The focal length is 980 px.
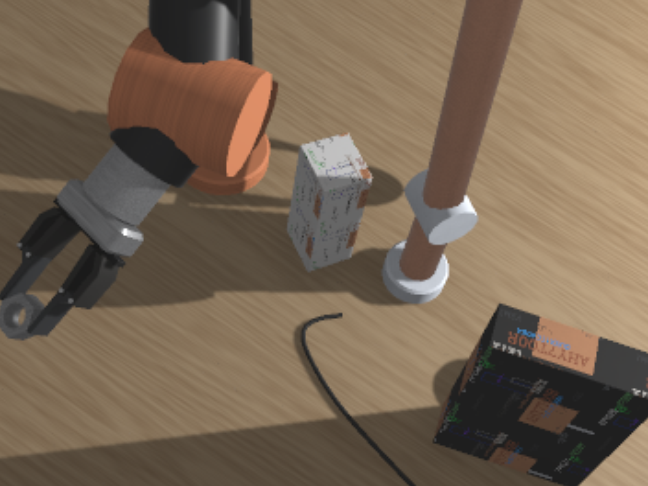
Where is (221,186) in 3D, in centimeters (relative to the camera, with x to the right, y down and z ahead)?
(-14.6, -8.1, 144.1)

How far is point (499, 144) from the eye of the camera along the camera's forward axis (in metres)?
1.581

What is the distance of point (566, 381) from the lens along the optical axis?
41.64 inches

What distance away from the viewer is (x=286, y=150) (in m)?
1.522

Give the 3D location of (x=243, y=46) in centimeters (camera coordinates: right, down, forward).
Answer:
(-9.7, -24.0, 121.6)

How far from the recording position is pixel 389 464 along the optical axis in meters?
1.267

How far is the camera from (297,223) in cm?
138.6

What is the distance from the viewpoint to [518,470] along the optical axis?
1.283m

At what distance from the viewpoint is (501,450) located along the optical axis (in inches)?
49.11

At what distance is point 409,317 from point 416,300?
0.026m

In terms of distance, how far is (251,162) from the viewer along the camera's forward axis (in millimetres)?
1458

